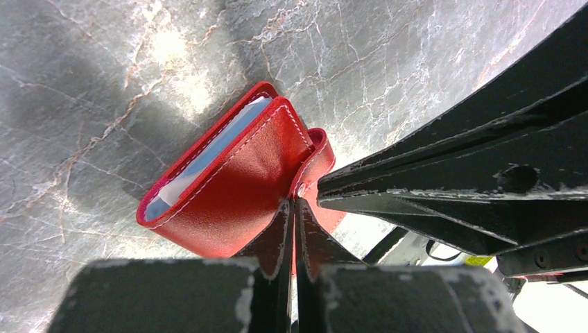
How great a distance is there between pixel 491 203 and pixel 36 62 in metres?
0.15

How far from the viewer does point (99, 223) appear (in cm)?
11.4

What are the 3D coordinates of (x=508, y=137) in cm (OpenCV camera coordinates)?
(6.1, -0.9, 8.7)

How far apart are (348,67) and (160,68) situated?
3.78 inches

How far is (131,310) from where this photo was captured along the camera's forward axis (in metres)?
0.03

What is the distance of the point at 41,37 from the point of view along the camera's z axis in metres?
0.08

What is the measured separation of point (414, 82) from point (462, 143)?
0.12 meters

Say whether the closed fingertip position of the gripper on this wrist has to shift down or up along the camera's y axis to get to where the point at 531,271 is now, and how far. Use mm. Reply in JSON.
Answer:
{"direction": "down", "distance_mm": 20}

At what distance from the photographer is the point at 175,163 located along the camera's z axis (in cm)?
12.1

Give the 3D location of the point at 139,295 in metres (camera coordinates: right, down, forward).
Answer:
(-0.017, 0.013, 0.031)

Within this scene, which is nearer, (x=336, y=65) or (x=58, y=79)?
(x=58, y=79)

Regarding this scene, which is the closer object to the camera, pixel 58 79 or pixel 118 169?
pixel 58 79

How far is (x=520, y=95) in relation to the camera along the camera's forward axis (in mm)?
86

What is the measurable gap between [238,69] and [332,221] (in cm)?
9.9

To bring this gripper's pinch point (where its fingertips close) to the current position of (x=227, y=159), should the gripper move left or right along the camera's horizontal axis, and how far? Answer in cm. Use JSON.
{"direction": "left", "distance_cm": 2.5}

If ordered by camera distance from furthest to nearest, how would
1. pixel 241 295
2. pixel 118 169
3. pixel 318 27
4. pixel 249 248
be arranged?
pixel 318 27, pixel 118 169, pixel 249 248, pixel 241 295

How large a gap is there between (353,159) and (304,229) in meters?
0.11

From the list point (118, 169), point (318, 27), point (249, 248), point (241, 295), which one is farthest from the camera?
point (318, 27)

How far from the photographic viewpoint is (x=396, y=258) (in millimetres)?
341

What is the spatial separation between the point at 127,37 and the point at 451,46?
213mm

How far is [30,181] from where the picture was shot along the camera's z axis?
0.09m

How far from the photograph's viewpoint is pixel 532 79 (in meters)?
0.09

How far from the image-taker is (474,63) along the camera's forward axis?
0.834ft

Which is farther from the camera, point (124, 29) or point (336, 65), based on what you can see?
point (336, 65)

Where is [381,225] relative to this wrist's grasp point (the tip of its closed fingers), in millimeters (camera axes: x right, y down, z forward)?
(79, 36, 131)

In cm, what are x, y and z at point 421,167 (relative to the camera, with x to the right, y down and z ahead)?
(4.3, 0.0, 10.5)

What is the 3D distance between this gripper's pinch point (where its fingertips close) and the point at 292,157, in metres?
0.03
